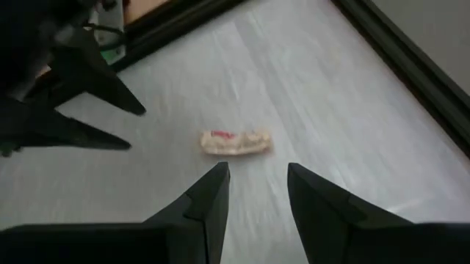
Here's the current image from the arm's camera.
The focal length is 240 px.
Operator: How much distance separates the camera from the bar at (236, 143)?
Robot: About 23.7 centimeters.
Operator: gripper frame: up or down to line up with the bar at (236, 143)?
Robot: Down.
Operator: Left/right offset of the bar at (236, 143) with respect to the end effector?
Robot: Left 0.9 centimeters.
